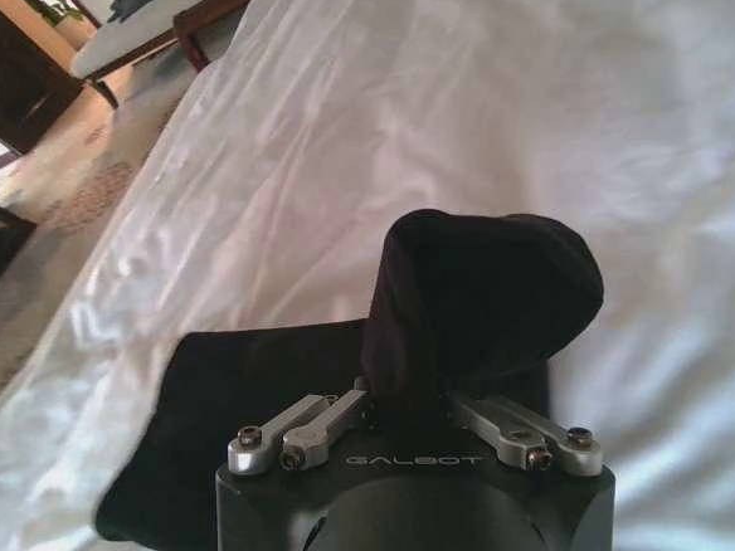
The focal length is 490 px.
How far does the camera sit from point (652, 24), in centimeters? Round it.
43

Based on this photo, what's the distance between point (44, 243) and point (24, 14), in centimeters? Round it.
274

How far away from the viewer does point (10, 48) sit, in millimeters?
4058

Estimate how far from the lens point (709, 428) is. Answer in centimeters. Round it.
26

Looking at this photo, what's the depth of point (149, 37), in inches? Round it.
119

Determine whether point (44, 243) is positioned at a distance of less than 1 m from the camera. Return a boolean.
False

